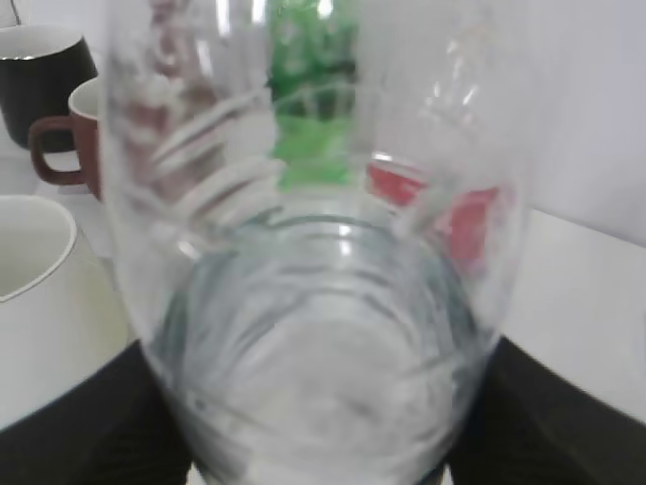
Operator: Quick one: depth of the surface at (579, 395)? I need it in centimetres. Format: JSON
Robot: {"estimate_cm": 7.7}
Operator: If you stretched a string from the surface at (516, 366) straight to the surface at (48, 18), how long would it be? I need it in centimetres. Format: JSON
Robot: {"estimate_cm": 72.8}
Operator: Nearer to camera: the surface at (48, 18), or the surface at (516, 366)? Format: JSON
Robot: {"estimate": "surface at (516, 366)"}
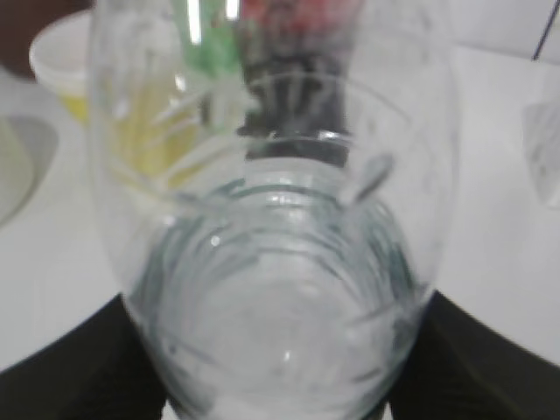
Operator: Quick one: depth of the surface at (46, 153)? I need it in centimetres. Format: JSON
Robot: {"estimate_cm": 26.9}
Operator: If you stretched a string from the surface at (51, 157) straight to the surface at (47, 384), how long would it be? I need it in centimetres. Format: JSON
Robot: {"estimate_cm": 23.6}
Operator: Nearer to camera: the surface at (47, 384), or the surface at (51, 157)? Format: JSON
Robot: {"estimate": "surface at (47, 384)"}
